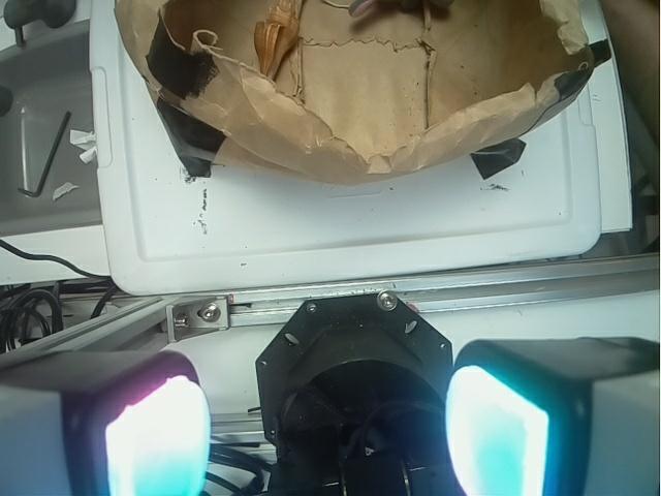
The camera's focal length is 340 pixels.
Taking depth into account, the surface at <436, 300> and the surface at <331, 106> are 0.18 metres apart.
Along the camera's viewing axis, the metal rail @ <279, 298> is 0.29 metres out.
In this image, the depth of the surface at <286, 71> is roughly 0.27 metres.
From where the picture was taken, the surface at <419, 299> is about 0.28 metres away.
